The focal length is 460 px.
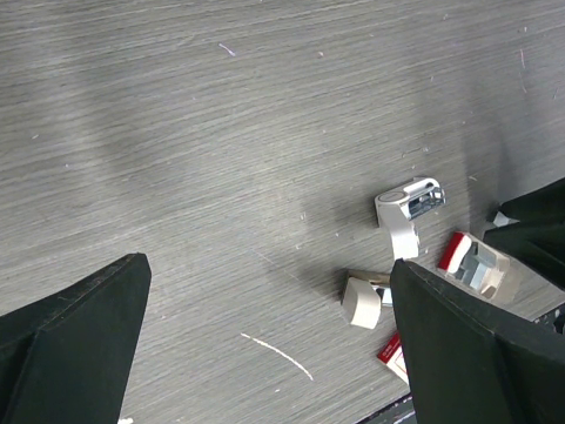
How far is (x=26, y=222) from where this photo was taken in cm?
25.5

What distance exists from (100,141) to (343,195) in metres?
0.175

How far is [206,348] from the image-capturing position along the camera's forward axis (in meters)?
0.319

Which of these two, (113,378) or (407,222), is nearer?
(113,378)

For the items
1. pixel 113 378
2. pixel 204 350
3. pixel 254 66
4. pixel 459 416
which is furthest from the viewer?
pixel 204 350

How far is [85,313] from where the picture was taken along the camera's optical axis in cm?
9.8

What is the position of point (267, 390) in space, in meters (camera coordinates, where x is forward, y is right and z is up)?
(0.349, -0.012, -0.136)

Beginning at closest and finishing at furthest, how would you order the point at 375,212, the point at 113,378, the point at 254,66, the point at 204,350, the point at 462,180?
the point at 113,378 → the point at 254,66 → the point at 204,350 → the point at 375,212 → the point at 462,180

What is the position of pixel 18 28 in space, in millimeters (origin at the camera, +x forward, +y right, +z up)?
(236, -138, 96)

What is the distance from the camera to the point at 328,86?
12.80 inches

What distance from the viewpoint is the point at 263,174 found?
315 millimetres

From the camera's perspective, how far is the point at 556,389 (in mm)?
63

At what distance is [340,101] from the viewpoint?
0.331 m

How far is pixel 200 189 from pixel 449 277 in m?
0.237

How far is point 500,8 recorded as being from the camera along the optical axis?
0.384 metres

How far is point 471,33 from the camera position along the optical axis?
0.375 metres

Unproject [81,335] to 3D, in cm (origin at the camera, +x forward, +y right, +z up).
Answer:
(9.6, -4.3, -2.6)

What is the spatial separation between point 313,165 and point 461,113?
0.147 m

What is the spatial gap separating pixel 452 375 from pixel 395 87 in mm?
288

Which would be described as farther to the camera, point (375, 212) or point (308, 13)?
point (375, 212)

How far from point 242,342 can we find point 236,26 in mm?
215

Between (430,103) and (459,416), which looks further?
(430,103)

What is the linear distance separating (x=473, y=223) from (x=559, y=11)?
208mm
